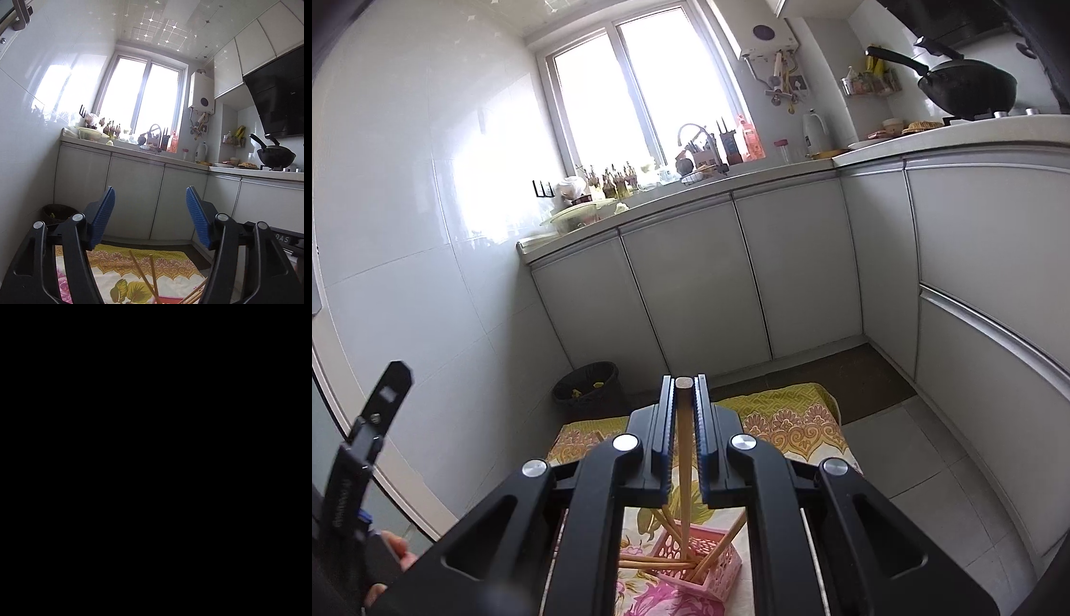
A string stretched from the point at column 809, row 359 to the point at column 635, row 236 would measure 82.5 cm.
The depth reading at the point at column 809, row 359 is 112.3 cm.
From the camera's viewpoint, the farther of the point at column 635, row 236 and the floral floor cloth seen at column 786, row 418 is the point at column 635, row 236.
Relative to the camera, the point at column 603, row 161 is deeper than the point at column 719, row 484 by 142.5 cm.
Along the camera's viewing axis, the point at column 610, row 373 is 103.5 cm out.
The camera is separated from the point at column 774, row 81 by 112.4 cm.
